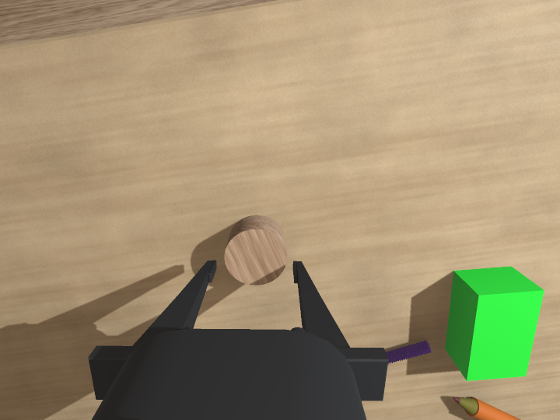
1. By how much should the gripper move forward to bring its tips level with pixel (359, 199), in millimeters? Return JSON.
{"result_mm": 20}
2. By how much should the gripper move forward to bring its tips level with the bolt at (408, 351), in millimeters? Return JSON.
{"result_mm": 16}
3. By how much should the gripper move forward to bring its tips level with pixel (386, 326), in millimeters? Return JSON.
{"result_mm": 23}
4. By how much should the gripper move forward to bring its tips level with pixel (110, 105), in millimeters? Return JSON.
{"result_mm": 16}
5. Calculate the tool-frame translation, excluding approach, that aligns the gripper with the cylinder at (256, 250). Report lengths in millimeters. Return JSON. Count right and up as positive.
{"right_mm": 1, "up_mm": 8}
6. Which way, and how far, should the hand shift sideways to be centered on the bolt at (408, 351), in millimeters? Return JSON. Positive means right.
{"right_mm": 93}
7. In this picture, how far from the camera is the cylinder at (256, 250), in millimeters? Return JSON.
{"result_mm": 175}
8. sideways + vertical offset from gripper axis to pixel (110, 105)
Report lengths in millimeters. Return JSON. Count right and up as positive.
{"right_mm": -70, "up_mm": 78}
